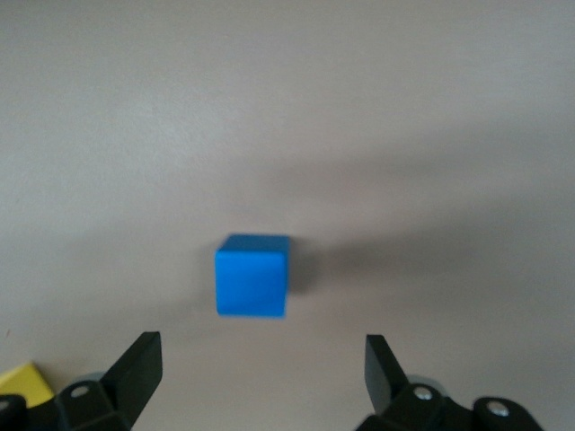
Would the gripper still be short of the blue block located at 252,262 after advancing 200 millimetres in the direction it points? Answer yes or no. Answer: No.
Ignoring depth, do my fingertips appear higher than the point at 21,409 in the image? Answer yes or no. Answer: Yes.
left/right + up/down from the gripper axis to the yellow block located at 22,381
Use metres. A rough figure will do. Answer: 0.23 metres to the left, 0.11 metres down.
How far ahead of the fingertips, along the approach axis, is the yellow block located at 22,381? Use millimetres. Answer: About 146 millimetres.
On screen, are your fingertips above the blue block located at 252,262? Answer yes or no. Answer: No.
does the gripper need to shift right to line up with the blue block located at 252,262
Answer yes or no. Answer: No.
